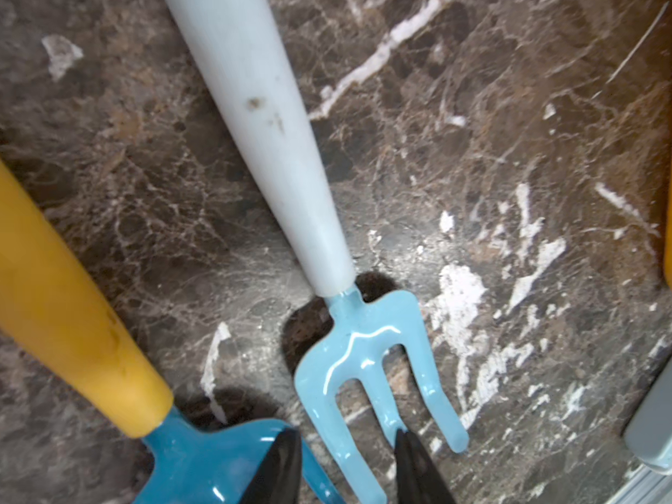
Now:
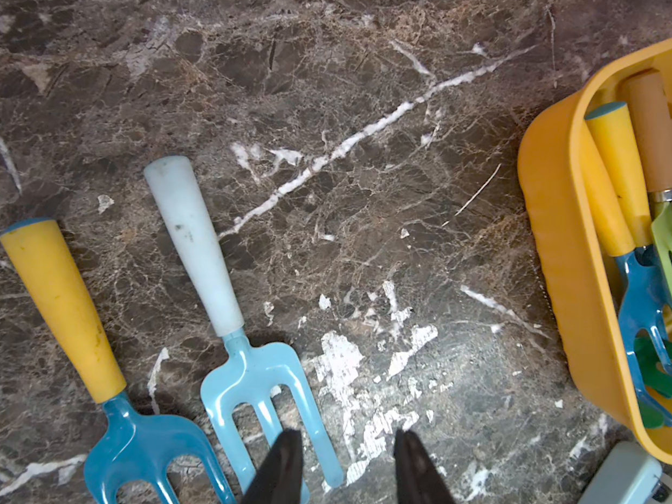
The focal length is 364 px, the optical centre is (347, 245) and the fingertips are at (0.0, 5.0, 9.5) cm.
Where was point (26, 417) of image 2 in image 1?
out of view
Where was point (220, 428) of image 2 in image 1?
[318, 416]
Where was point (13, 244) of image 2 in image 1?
out of view
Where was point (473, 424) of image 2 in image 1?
[580, 344]
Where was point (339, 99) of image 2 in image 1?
out of view
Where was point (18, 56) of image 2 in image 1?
out of view
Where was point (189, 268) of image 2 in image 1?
[270, 187]
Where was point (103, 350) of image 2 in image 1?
[128, 353]
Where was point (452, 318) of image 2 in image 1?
[582, 227]
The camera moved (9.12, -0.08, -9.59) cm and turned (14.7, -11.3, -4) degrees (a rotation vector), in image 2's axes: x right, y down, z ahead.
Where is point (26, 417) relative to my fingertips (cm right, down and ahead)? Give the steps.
Same point in image 1: out of view, so can't triangulate
Estimated depth ≈ 21.5 cm
Right of the camera ≈ -19.0 cm
Down from the camera ≈ 9.6 cm
Offset = (right, down, depth) - fingertips = (-19.0, 9.6, 21.5) - (0.0, 5.0, 9.5) = (-19.0, 4.6, 12.0) cm
If I closed now, would that point be between the fingertips? no
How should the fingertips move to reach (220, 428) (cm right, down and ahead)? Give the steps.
Same point in image 1: (318, 416)
Lens distortion: small
Corrected for the turn = (318, 416) rotated by (-14.7, 11.3, 4) degrees = (374, 549)
Shift in x = 374 - 220 = 154 px
Pixels from centre = 374 - 347 = 27 px
Depth = (focal length * move right - pixels from centre * move ahead) / shift = (364 * 9.12 - 27 * (-9.59)) / 154 = (3319.68 - (-258.93)) / 154 = 3578.61 / 154 = 23.2 cm
Right of the camera ≈ -8.1 cm
Down from the camera ≈ 10.9 cm
Offset = (right, down, depth) - fingertips = (-8.1, 10.9, 23.2) - (0.0, 5.0, 9.5) = (-8.1, 5.9, 13.7) cm
If I closed now, would that point be between the fingertips? no
